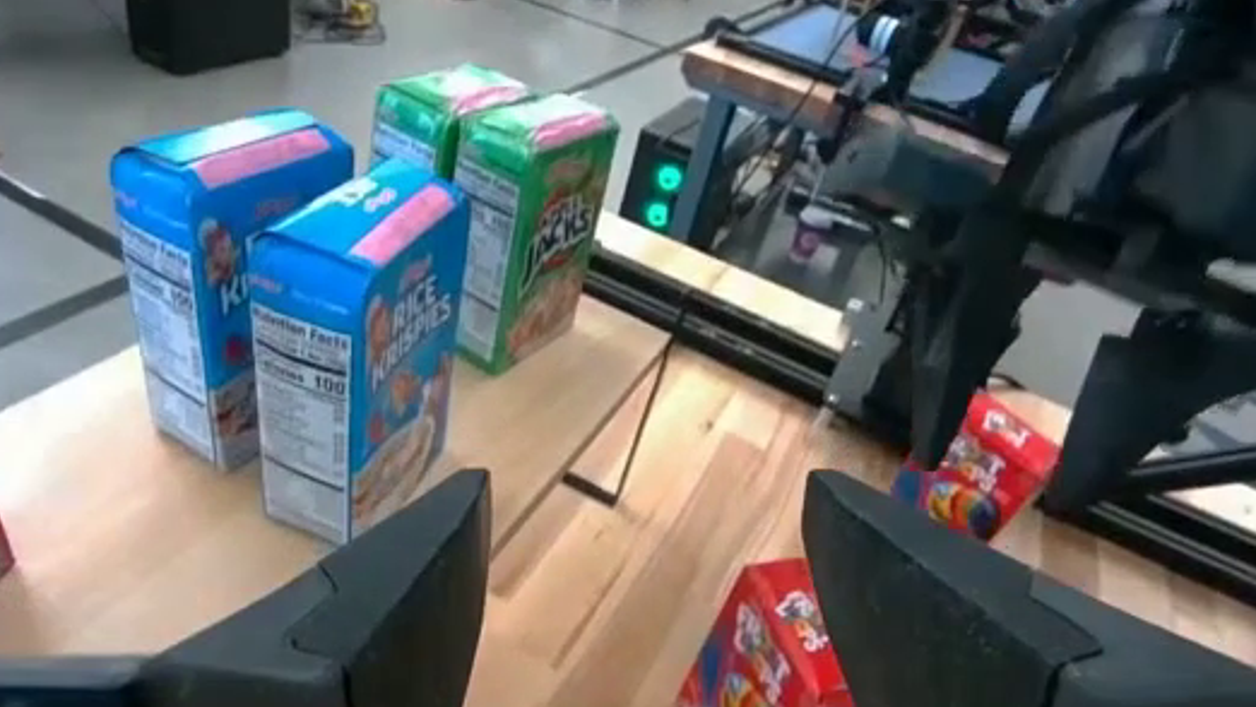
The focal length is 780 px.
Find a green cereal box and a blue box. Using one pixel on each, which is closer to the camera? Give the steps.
Green cereal box: at (537, 145), depth ≈ 33.0 cm
Blue box: at (210, 181), depth ≈ 24.7 cm
Comparison: 24.7 < 33.0
Closer to the camera: blue box
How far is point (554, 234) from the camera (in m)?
0.373
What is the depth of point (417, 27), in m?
4.120
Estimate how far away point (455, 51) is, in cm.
392.5
